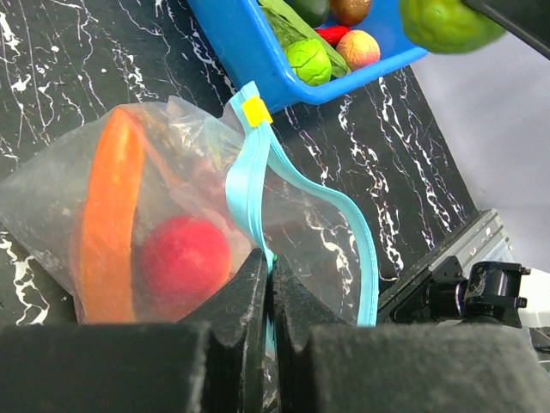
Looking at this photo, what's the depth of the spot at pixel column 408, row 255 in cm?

60.4 cm

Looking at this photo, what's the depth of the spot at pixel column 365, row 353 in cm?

3.2 cm

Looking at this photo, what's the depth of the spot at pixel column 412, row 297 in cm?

57.4 cm

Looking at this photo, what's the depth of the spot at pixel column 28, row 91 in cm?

36.1 cm

